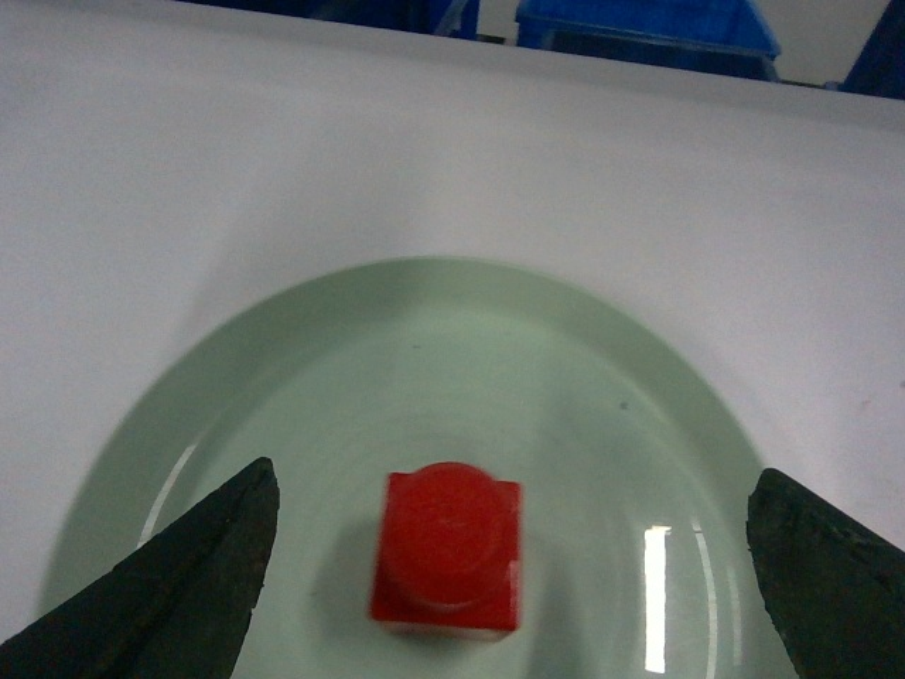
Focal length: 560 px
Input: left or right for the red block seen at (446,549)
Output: Should be left.
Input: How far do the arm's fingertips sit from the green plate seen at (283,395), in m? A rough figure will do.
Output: The green plate seen at (283,395) is 0.09 m away.
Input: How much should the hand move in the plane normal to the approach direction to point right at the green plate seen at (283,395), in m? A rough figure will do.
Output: The in-plane displacement from the gripper axis to the green plate seen at (283,395) amounts to 0.06 m to the left and 0.03 m down.
